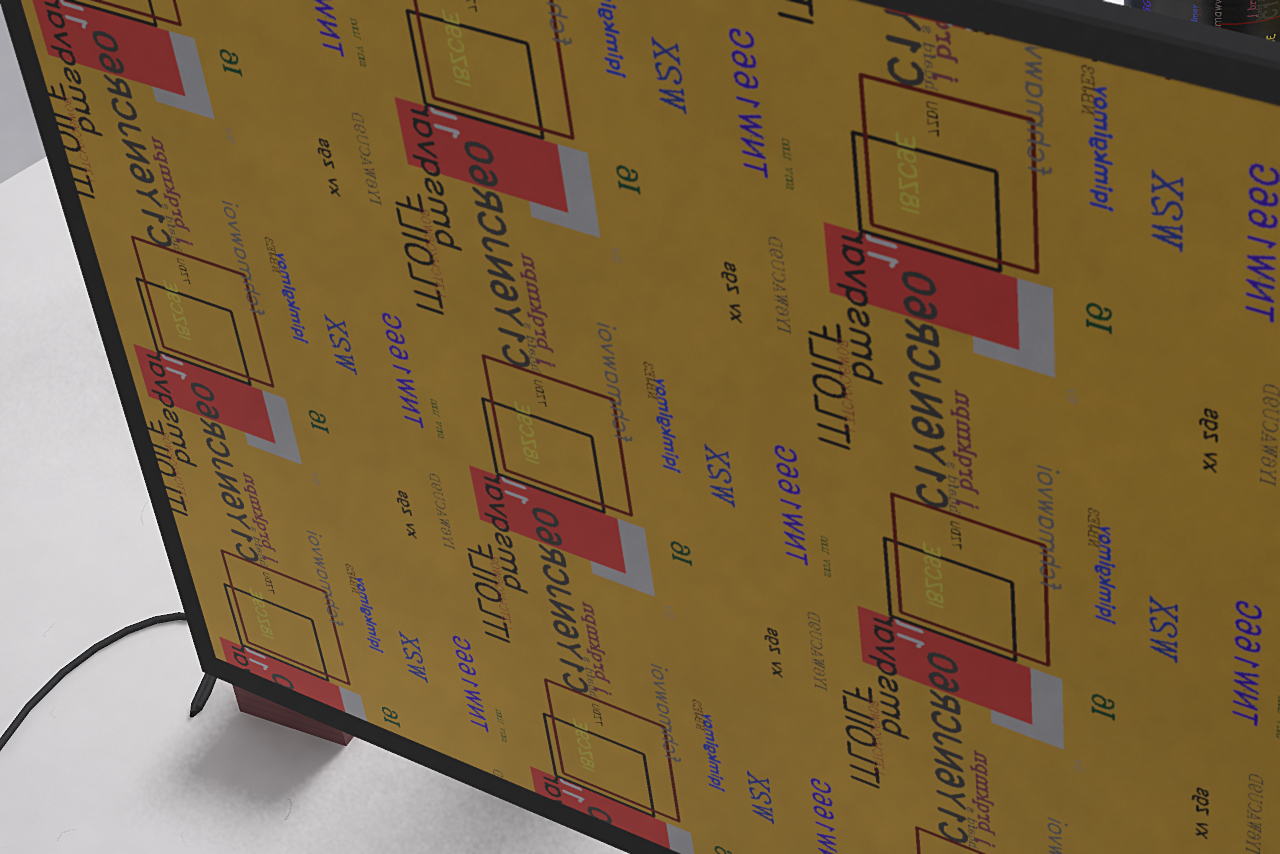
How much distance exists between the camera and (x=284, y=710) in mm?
1067

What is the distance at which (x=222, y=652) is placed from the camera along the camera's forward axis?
891 mm

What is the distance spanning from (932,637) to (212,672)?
29.5cm

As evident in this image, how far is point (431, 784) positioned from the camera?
1.044 meters

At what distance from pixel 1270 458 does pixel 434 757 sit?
34.0cm

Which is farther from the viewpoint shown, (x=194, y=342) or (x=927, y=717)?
(x=194, y=342)

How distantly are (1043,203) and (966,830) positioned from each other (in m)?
0.208

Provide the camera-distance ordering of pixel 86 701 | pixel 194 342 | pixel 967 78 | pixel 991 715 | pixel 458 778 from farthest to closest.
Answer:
pixel 86 701
pixel 458 778
pixel 194 342
pixel 991 715
pixel 967 78

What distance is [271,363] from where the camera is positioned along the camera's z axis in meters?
0.778

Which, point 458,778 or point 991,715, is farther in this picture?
point 458,778

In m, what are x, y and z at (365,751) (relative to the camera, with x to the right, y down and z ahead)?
(-0.101, 0.119, 1.060)

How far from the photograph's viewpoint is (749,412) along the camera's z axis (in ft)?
2.224

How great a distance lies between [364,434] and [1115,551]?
8.90 inches

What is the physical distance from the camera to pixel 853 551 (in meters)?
0.688

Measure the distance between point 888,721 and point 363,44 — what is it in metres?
0.212

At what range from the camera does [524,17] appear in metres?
0.637

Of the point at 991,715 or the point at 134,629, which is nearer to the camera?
the point at 991,715

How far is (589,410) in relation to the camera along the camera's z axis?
2.336ft

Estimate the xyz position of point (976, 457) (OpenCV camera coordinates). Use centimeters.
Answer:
(7.5, 0.7, 64.4)

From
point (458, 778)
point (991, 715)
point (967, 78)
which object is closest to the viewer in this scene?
point (967, 78)

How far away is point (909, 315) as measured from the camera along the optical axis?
2.058ft

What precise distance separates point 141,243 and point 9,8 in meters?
0.072

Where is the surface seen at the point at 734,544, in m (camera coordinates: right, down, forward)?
(0.023, 0.029, 0.713)
